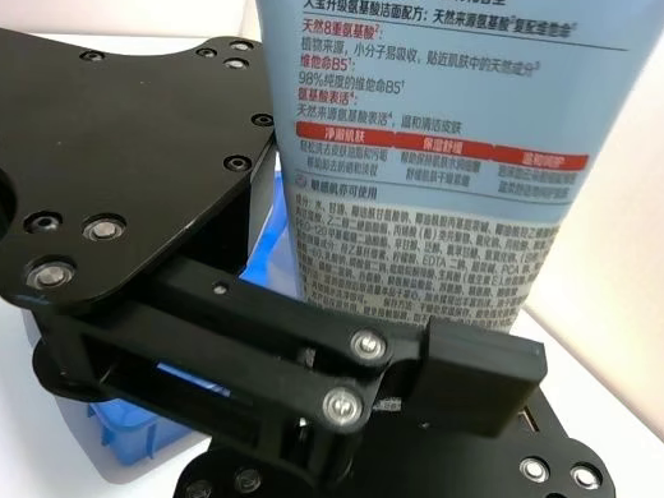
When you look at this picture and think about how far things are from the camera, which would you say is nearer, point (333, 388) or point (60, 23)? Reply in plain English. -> It's point (333, 388).
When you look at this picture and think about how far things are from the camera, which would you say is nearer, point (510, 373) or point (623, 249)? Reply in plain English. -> It's point (510, 373).
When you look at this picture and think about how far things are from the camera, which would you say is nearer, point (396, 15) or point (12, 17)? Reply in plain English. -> It's point (396, 15).
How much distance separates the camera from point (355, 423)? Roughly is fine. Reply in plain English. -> I'd estimate 8 cm.
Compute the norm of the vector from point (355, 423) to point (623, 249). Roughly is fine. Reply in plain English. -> Estimated: 48 cm.
